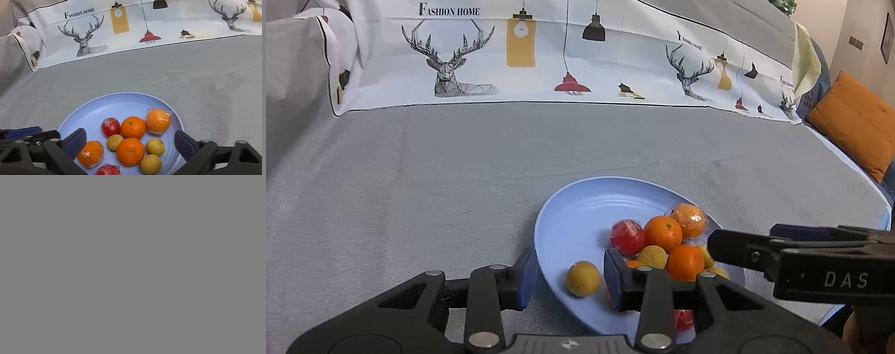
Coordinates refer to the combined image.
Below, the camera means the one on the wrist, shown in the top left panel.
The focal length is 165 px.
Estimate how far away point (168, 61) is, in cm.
43.1
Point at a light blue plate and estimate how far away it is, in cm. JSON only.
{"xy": [93, 108], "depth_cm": 30.5}
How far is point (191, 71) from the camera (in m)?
0.38
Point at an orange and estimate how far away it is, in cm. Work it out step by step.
Location: (130, 151)
Opposite edges: (118, 144), (142, 159)
Size in the image = sqrt((142 - 118)^2 + (159 - 144)^2) = 28 px
Actual size: about 3.7 cm
Distance from the camera = focal length * actual size / size in the image = 165 * 3.7 / 28 = 21.8 cm
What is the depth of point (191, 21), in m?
0.58
